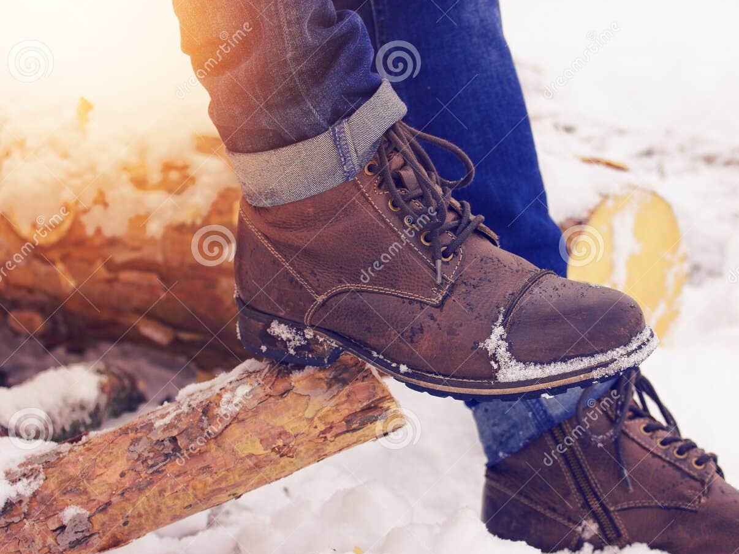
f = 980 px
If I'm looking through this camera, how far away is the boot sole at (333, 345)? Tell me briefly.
I'd estimate 27.2 inches.
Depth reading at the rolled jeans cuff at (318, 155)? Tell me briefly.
Roughly 25.2 inches.
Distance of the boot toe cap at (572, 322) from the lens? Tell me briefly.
Roughly 25.5 inches.
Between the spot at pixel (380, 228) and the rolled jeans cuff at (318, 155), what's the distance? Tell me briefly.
~2.5 inches
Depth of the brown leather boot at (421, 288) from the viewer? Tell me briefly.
Maybe 26.4 inches.
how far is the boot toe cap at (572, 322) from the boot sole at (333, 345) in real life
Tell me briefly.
It comes to 6.7 inches.
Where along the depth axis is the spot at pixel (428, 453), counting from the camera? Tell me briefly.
I'd say 35.5 inches.
